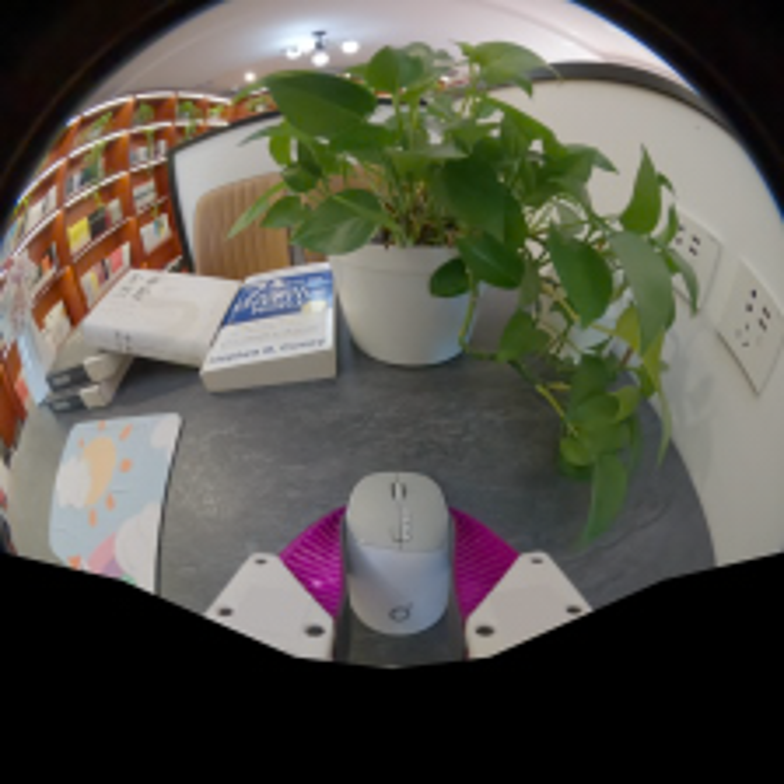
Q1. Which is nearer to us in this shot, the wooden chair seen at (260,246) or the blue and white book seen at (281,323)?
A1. The blue and white book

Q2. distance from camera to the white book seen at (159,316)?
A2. Approximately 0.270 m

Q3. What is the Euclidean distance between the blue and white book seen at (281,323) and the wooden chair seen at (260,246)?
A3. Approximately 0.927 m

